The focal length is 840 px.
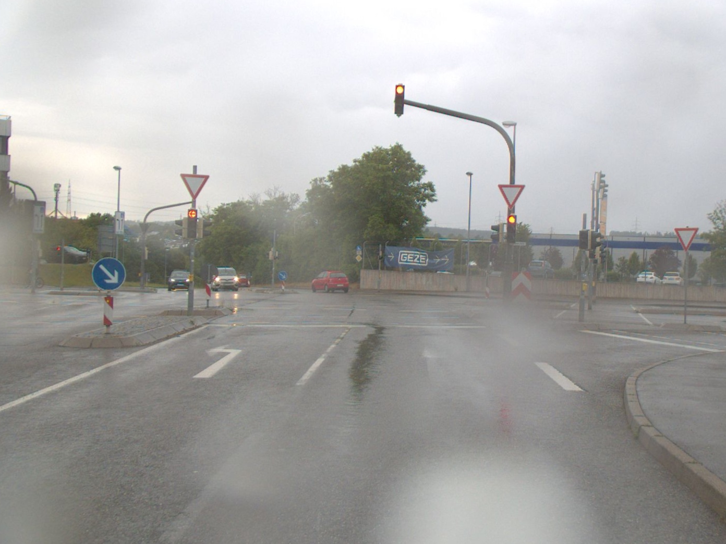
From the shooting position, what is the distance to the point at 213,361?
13402 mm

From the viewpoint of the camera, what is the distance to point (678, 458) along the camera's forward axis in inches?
246

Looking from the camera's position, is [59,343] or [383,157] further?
[383,157]

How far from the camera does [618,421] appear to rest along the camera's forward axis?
28.0 ft

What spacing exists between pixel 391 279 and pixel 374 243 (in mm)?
8565

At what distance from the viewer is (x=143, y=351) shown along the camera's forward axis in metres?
16.1

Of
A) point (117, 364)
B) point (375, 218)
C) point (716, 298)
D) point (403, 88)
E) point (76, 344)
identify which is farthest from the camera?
point (375, 218)

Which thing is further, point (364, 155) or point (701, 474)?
point (364, 155)

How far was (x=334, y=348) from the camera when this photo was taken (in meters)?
15.8

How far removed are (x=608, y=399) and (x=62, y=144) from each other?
10.9 m

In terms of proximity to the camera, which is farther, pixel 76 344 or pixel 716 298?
pixel 716 298

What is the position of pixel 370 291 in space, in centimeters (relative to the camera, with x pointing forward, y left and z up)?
(6661, -58, -147)

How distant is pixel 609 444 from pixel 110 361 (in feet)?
28.6

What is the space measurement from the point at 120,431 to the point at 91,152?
915cm

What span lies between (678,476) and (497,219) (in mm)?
15962

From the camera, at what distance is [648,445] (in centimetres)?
723

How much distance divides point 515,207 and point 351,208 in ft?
153

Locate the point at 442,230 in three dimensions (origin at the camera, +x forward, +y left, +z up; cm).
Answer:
(2216, -210, 105)

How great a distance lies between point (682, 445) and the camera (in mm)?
6688

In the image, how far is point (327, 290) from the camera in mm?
60019

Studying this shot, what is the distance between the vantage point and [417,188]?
69.7 meters

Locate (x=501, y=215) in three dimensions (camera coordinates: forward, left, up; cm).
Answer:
(2523, -418, 163)

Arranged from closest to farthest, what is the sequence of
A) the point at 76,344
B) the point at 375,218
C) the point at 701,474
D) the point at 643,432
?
the point at 701,474, the point at 643,432, the point at 76,344, the point at 375,218
